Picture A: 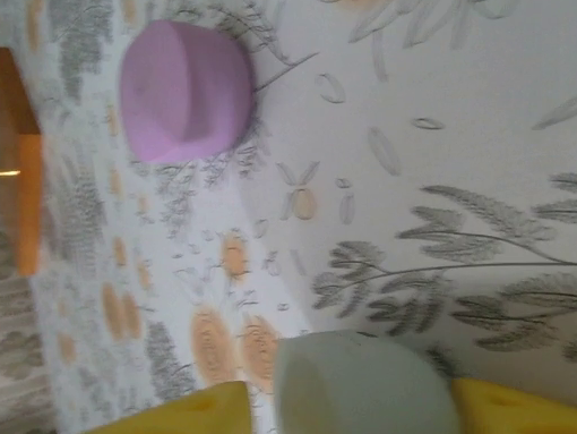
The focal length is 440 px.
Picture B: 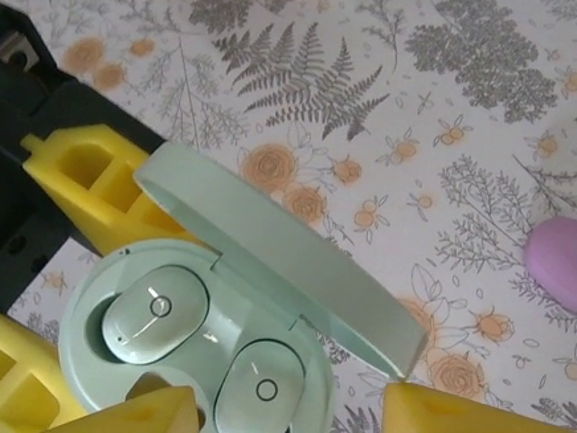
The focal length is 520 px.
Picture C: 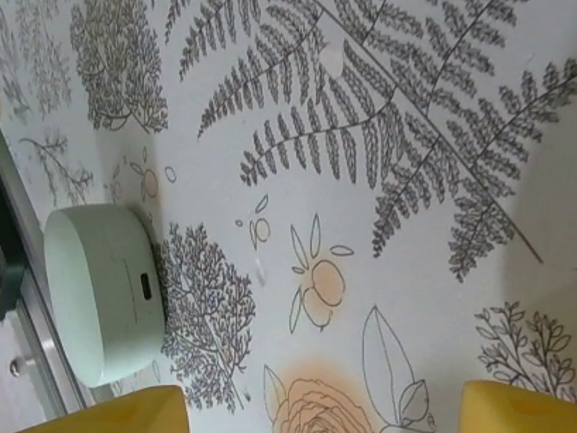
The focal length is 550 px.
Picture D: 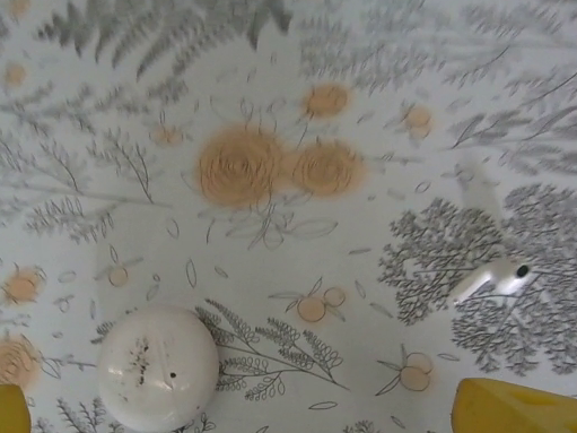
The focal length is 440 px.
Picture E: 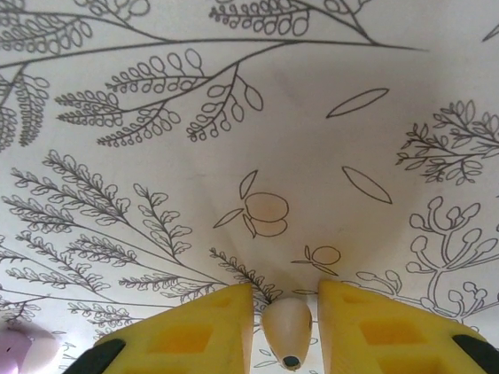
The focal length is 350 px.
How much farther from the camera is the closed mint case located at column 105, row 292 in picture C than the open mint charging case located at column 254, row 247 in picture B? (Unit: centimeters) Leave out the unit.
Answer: 8.3
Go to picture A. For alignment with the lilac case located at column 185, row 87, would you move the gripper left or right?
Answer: left
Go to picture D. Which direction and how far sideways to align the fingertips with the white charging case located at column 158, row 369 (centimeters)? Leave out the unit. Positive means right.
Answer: -3.0
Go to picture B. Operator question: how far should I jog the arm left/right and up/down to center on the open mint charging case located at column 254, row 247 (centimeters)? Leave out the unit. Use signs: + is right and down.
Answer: -0.6, -3.1
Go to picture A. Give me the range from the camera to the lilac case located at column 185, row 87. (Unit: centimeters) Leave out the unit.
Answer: 12.3
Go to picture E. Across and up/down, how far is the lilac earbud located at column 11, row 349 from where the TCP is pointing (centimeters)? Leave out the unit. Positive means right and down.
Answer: -8.5, 2.5
